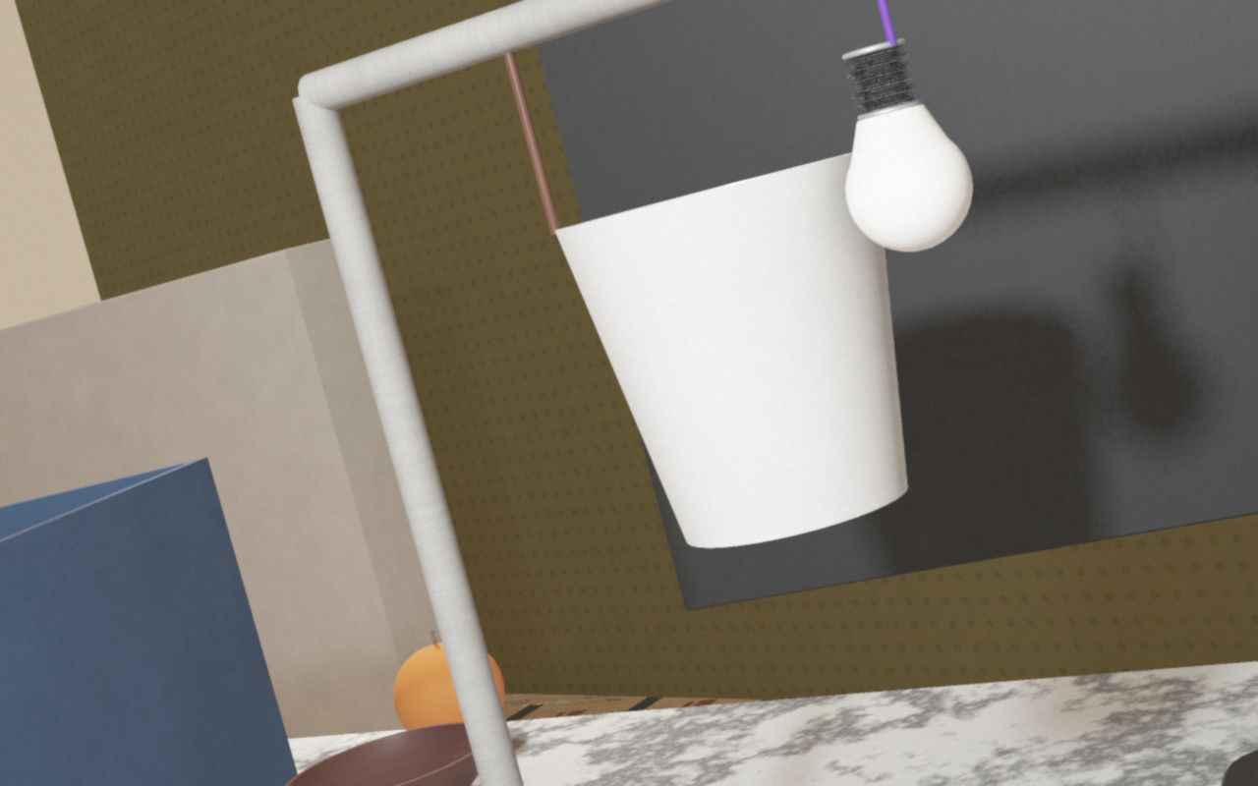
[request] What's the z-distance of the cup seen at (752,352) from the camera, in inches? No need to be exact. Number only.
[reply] 20
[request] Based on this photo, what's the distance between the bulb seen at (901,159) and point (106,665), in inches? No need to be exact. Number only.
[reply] 27
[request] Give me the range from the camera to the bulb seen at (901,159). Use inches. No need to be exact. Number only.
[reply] 19
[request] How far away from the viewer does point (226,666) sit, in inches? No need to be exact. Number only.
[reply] 46
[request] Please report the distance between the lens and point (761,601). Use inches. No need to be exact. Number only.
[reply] 163
